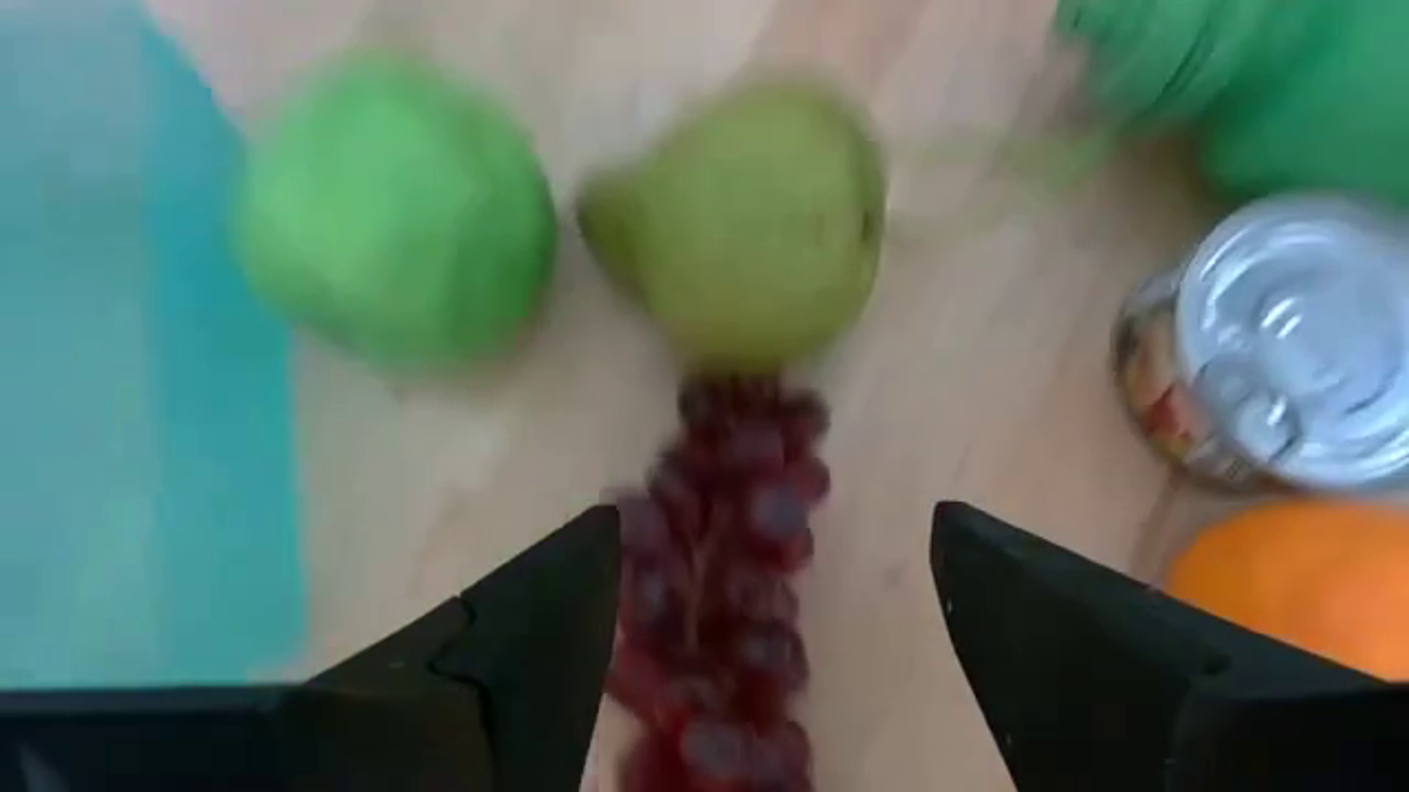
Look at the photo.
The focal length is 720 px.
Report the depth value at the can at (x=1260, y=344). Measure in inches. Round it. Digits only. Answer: 8
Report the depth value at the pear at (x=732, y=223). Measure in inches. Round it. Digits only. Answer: 6
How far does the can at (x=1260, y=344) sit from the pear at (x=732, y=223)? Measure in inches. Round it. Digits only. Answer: 6
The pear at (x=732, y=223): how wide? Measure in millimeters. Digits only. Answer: 72
